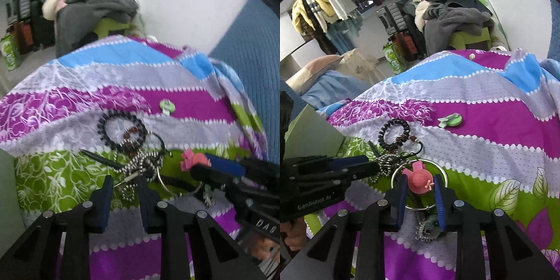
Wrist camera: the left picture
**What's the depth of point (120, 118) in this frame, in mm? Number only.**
152

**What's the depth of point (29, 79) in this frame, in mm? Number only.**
120

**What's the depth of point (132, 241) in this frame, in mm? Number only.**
101

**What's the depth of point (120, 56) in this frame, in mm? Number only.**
204

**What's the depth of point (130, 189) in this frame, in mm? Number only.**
126

